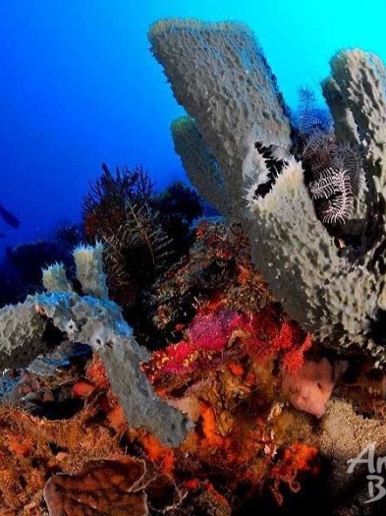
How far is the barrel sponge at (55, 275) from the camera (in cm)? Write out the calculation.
Edge pixels: (42, 283), (71, 283)
Actual size ≈ 20.5 cm
Apparent size = 71 - 42 = 29 px
Focal length ≈ 430 px
Depth = focal length * actual size / apparent size = 430 * 20.5 / 29 = 304.0 cm
